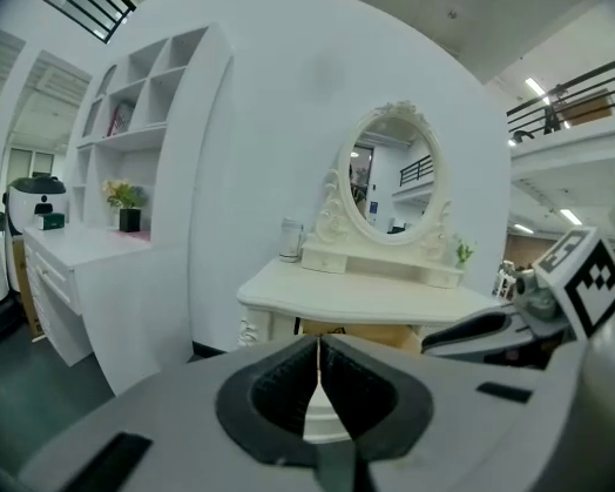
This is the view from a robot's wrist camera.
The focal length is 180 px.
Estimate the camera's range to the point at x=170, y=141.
Along the camera's viewing axis, the point at x=170, y=141 is 22.8 inches out.

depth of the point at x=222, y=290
Measured from the camera, the point at x=222, y=290 is 35.3 inches away.

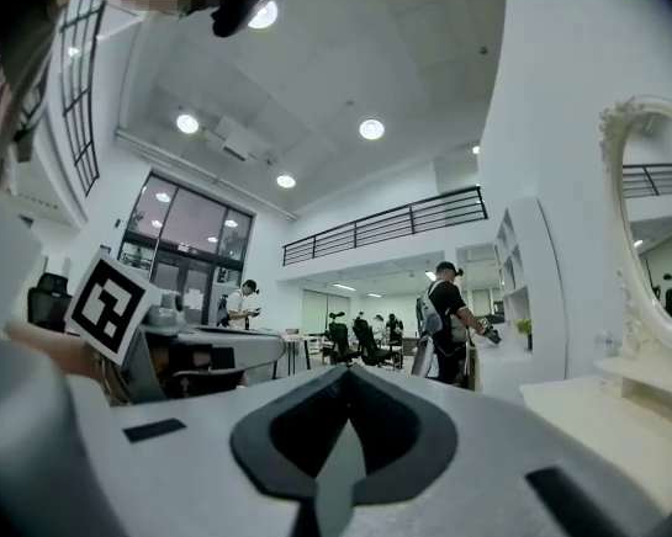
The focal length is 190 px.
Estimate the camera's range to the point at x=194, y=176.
Along the camera's viewing axis, the point at x=194, y=176 is 168.2 inches out.

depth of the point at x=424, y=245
Measured from the camera, the point at x=424, y=245 is 138.8 inches away.

